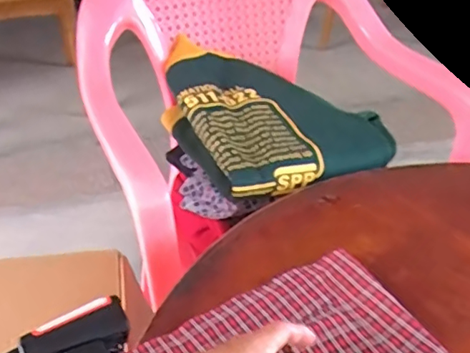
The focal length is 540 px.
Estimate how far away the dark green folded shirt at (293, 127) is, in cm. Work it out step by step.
Opposite edges: (164, 62), (395, 154)
Actual size: about 36.2 cm
Size in the image = sqrt((395 - 164)^2 + (154 - 62)^2) = 249 px
Depth = focal length * actual size / size in the image = 540 * 36.2 / 249 = 78.5 cm
